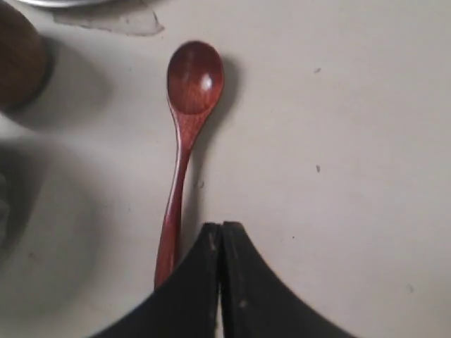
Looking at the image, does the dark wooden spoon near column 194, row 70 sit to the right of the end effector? no
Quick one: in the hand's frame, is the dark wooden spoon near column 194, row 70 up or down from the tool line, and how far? up by 4.5 cm
